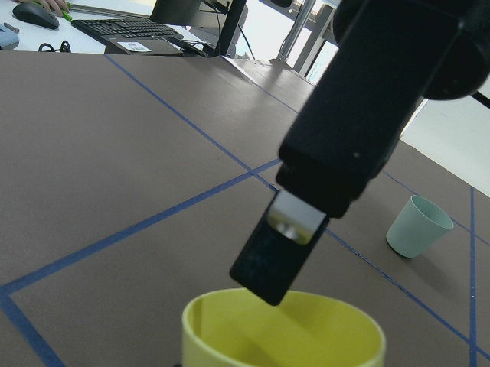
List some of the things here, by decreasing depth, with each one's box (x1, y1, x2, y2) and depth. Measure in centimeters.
1. black keyboard: [71, 18, 183, 44]; 103.2 cm
2. black computer mouse: [13, 2, 59, 29]; 91.5 cm
3. light green cup: [386, 196, 454, 258]; 56.6 cm

